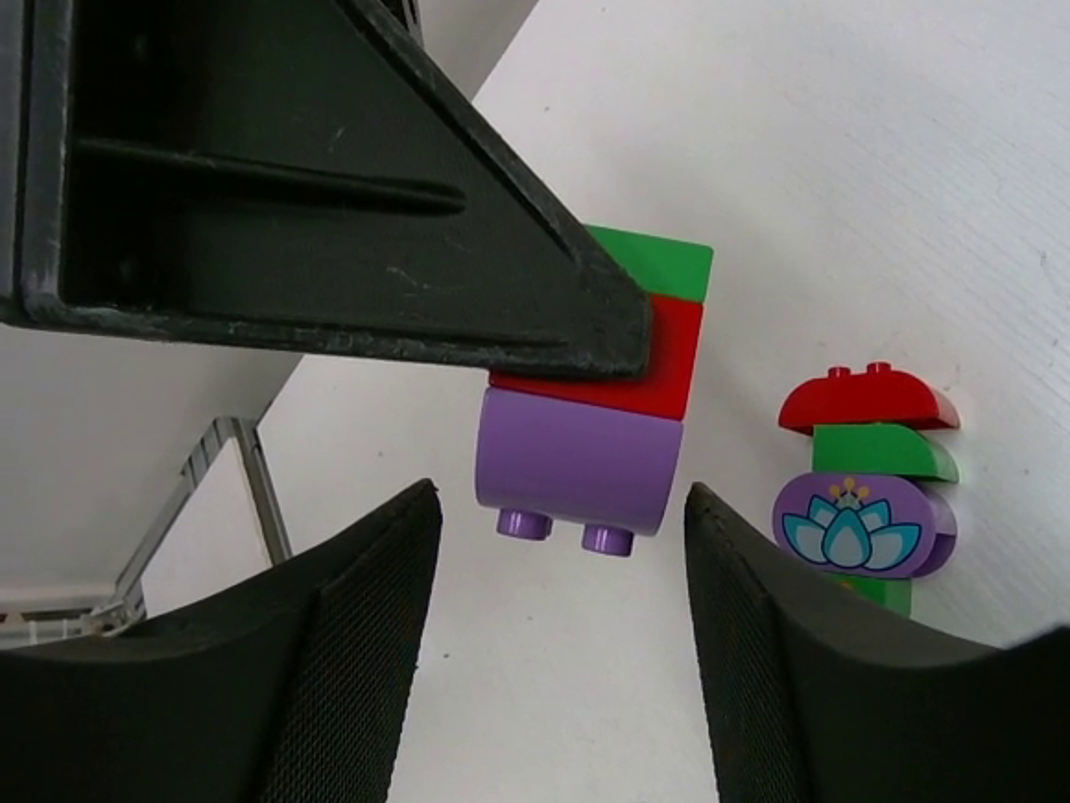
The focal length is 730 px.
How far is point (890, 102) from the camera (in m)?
0.327
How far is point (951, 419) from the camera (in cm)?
27.6
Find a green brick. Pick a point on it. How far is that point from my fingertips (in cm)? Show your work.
Where the fingertips would meet: pixel (560, 499), depth ≈ 14.9 cm
Green brick: pixel (888, 449), depth ≈ 27.2 cm
Ahead = object depth − fingertip depth = 27.2 − 14.9 = 12.3 cm
Right of the fingertips ≈ 11.9 cm
Down from the fingertips ≈ -0.5 cm
Total distance = √(ahead² + right² + down²) = √(12.3² + 11.9² + (-0.5)²) = 17.1 cm
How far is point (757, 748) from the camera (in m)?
0.087
